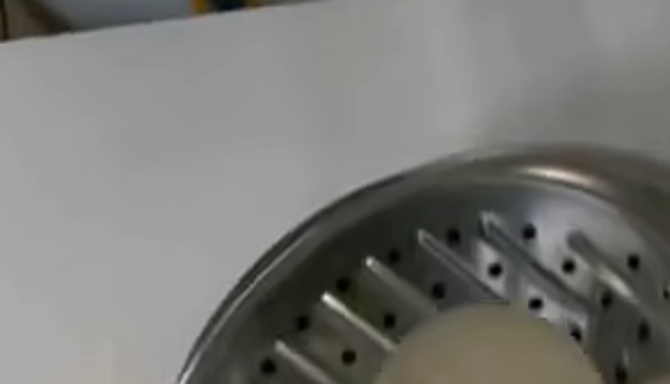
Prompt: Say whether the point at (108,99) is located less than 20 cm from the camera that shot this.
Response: nope

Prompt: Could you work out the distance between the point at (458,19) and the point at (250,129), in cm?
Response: 14.6

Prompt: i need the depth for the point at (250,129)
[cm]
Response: 45.5

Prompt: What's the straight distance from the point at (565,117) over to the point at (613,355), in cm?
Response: 19.5

